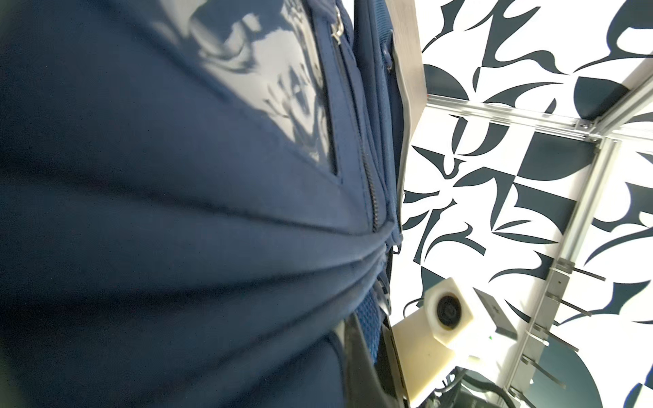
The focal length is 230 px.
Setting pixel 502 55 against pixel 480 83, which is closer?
pixel 502 55

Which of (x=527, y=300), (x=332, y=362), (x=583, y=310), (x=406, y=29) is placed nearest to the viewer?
(x=332, y=362)

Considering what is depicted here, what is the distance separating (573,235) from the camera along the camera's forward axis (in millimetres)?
550

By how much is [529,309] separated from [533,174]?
33.0cm

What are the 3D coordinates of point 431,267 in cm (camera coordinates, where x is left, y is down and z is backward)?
(-29.4, 19.9, -68.5)

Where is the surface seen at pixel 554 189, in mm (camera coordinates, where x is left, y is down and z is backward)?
(-580, -15, -597)

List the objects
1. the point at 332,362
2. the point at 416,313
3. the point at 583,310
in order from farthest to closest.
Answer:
1. the point at 583,310
2. the point at 416,313
3. the point at 332,362

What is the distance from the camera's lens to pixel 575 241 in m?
0.546

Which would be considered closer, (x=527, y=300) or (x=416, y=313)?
(x=416, y=313)

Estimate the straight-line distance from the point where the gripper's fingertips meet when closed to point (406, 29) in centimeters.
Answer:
51.4

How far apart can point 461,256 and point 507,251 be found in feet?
0.371

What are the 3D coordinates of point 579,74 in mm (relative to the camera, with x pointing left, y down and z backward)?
(-518, -240, -479)

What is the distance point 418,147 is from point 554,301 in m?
0.506

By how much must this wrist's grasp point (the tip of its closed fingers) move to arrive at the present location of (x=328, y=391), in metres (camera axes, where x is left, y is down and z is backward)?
(0.000, -0.004, 0.036)

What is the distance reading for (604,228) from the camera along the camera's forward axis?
54.1cm

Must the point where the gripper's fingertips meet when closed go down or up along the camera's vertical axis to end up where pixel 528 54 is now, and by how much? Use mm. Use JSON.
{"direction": "up", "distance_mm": 334}

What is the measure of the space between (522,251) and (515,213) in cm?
9.7

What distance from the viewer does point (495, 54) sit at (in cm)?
52.1

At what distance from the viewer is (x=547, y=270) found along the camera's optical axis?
1.874ft

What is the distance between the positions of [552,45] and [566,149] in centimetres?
28.9

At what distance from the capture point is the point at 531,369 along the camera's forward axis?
53.3cm

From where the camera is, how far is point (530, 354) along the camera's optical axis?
0.538 m

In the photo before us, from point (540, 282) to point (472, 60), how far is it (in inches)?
21.47

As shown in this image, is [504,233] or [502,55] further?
[504,233]

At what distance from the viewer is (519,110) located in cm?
64.6

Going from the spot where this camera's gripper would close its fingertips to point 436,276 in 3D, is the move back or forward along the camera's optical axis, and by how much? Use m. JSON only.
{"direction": "forward", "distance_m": 0.581}

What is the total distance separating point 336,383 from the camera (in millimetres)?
61
